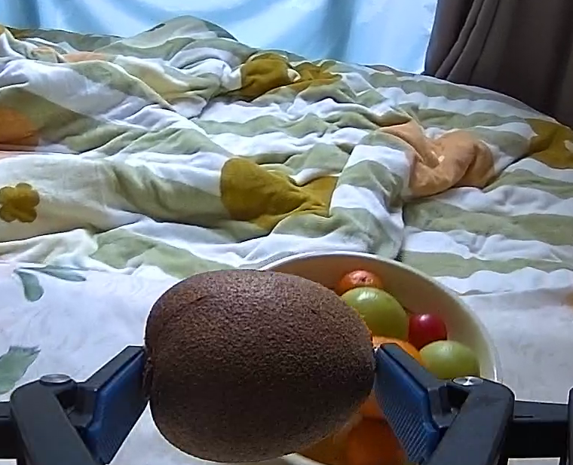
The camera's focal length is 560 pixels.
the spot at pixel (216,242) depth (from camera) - 76 cm
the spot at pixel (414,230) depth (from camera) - 85 cm
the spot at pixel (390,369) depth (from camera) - 12 cm
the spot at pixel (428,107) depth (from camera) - 117 cm
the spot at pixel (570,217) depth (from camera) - 88 cm
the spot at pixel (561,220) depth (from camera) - 88 cm
